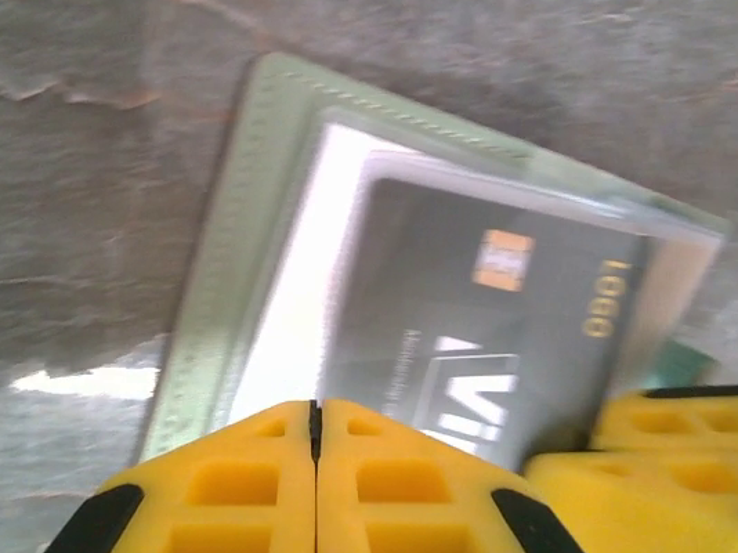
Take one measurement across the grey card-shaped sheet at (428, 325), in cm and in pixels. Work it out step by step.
Real span: about 9.4 cm
Edge pixels: (197, 251), (623, 388)
Span in pixels = sqrt((623 - 197)^2 + (388 - 251)^2) = 447 px
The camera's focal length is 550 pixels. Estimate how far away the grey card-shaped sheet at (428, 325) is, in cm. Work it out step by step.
Depth = focal length * real span / span in pixels = 550 * 9.4 / 447 = 11.6 cm
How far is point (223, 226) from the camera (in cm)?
10.4
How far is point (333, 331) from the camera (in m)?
0.114
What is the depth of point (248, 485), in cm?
7.2
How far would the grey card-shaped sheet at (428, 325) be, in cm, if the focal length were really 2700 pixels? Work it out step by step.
Depth = focal length * real span / span in pixels = 2700 * 9.4 / 447 = 56.8 cm
